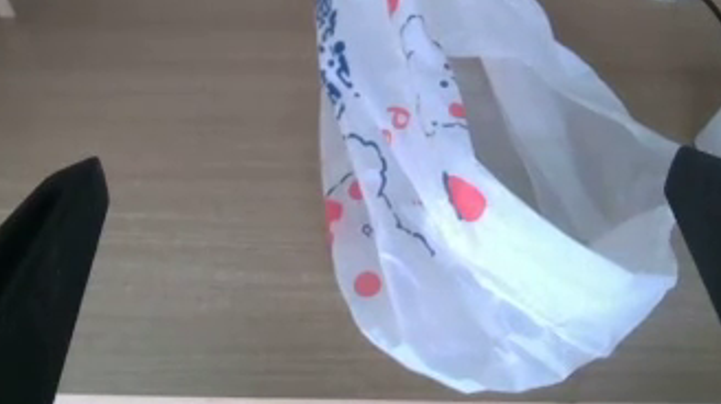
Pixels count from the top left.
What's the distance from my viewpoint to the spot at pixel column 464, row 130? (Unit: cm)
38.6
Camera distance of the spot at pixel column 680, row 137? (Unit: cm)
58.2
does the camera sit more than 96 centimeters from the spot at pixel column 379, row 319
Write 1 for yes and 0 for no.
0
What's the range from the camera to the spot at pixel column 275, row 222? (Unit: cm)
50.9
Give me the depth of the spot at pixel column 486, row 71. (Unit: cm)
57.5
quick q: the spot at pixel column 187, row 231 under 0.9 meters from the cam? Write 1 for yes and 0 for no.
1
